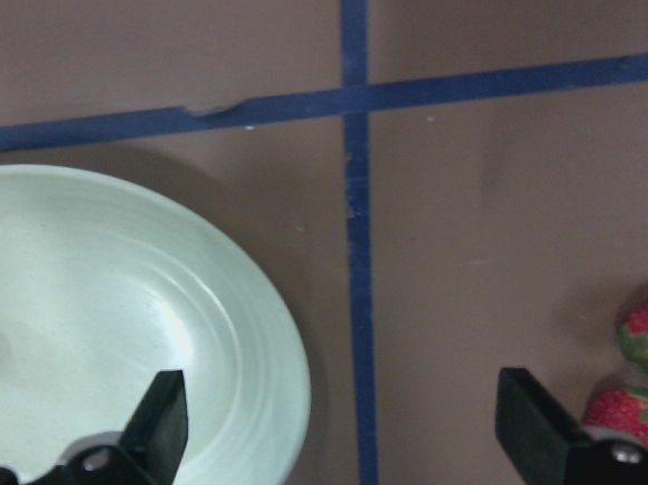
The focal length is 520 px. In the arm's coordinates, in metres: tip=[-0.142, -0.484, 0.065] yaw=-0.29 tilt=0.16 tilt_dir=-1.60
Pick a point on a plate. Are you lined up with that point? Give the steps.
Plate: pixel (98, 285)
Spot straight below the gripper: (326, 292)
Gap right in the image ≈ -0.092 m
Gap up in the image ≈ 0.010 m
Image right, in the arm's axes = (cos(yaw), sin(yaw)) = (cos(-0.29), sin(-0.29)) = (0.958, -0.286)
Image up, in the arm's axes = (-sin(yaw), cos(yaw)) = (0.286, 0.958)
Move = gap right · image right + gap up · image up = -0.092 · (0.958, -0.286) + 0.010 · (0.286, 0.958) = (-0.085, 0.036) m
New position = tip + move = (-0.142, -0.484) + (-0.085, 0.036) = (-0.227, -0.448) m
Distance to move = √((-0.085)² + 0.036²) = 0.092 m
Lined up (within 0.02 m)? 0.092 ≥ 0.02, so no
